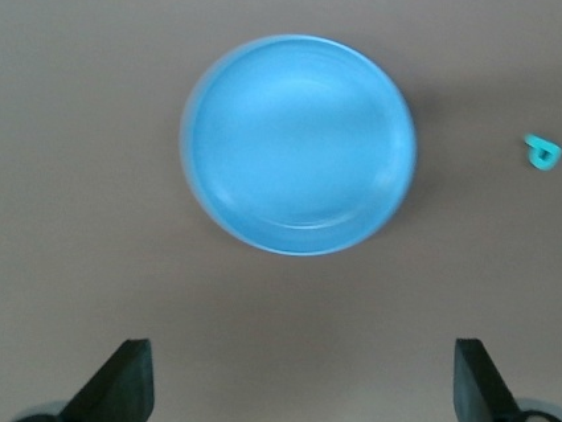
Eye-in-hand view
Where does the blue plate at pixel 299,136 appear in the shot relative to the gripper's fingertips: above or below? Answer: In the shot, the blue plate at pixel 299,136 is above the gripper's fingertips.
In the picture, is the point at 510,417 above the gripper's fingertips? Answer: No.
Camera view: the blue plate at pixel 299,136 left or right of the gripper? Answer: Left!
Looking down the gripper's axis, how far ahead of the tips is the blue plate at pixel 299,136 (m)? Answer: It's 0.301 m.
